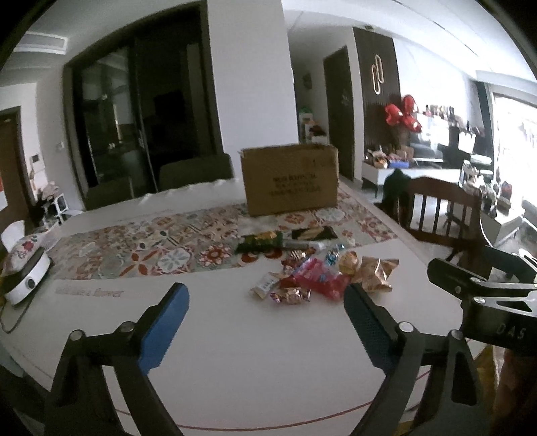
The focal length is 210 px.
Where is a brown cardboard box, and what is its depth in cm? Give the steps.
Location: (290, 179)
Edge pixels: (243, 183), (338, 173)
Span in pixels = sqrt((338 - 243)^2 + (183 - 173)^2) = 96 px
Real span ≈ 22.8 cm
Distance from the camera = focal length * real span / span in pixels = 210 * 22.8 / 96 = 49.9 cm
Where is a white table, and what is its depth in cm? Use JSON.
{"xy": [235, 352], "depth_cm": 21.2}
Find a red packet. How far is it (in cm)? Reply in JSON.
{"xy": [321, 278], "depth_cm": 27.7}
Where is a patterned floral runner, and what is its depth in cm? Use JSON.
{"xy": [151, 248], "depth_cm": 43.3}
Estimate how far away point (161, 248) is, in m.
0.433
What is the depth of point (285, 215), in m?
0.502
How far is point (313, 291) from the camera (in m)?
0.286
